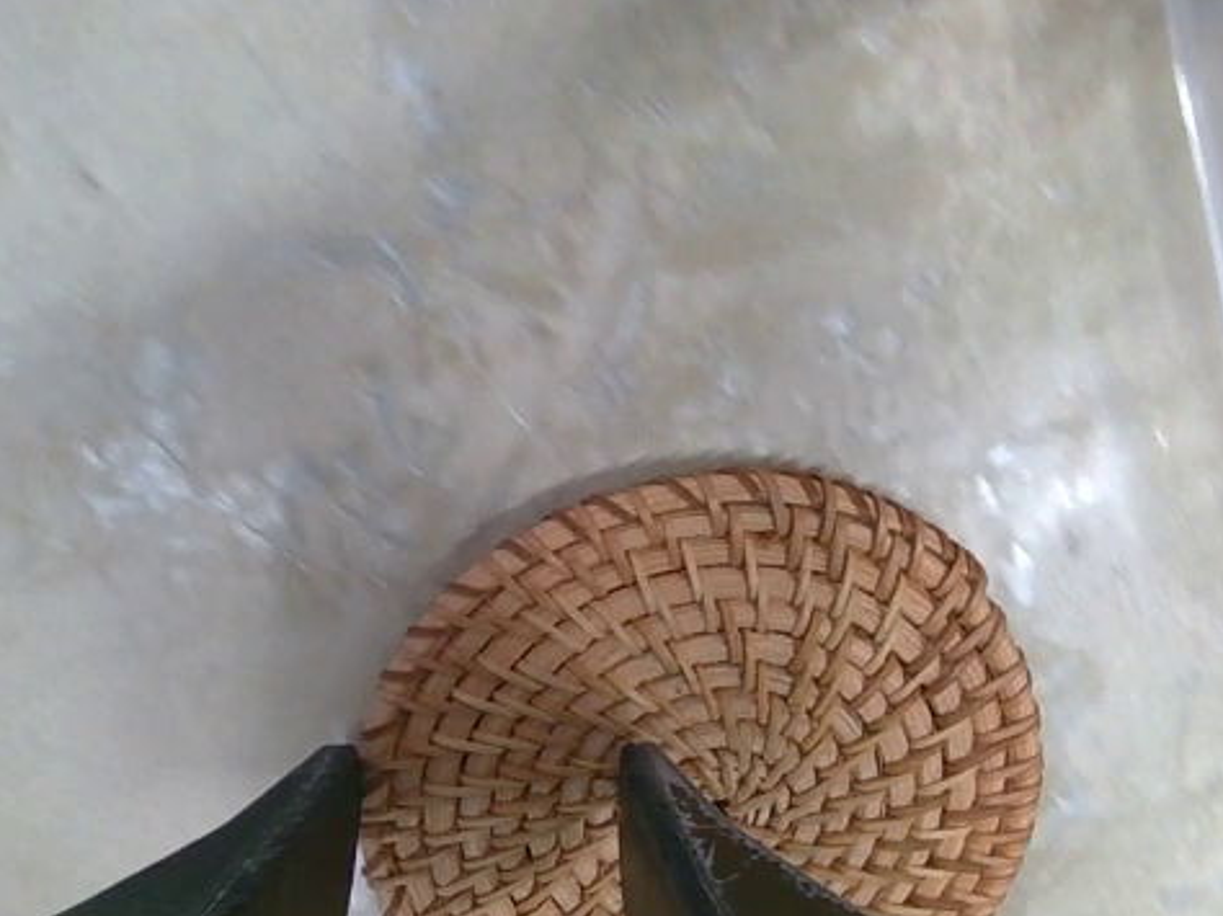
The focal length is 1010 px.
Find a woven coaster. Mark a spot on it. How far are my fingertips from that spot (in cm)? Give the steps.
Where the fingertips would meet: at (488, 768), depth ≈ 14.8 cm
Woven coaster: at (775, 628), depth ≈ 14.4 cm
Ahead = object depth - fingertip depth = 14.4 - 14.8 = -0.4 cm
Right of the fingertips ≈ 4.1 cm
Down from the fingertips ≈ -2.1 cm
Distance = √(ahead² + right² + down²) = √((-0.4)² + 4.1² + (-2.1)²) = 4.6 cm
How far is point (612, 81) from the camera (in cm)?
12.6
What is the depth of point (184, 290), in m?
0.131
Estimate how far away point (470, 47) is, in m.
0.124
